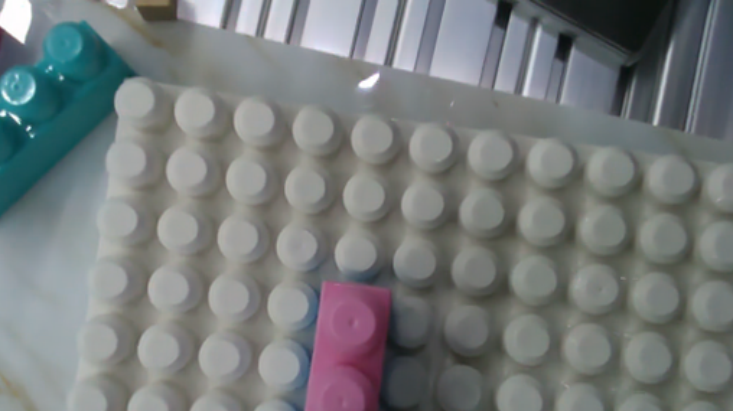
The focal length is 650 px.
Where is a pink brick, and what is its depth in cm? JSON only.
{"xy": [352, 351], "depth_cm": 27.4}
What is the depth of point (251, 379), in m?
0.348
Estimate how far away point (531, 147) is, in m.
0.354
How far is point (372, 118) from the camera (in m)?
0.350
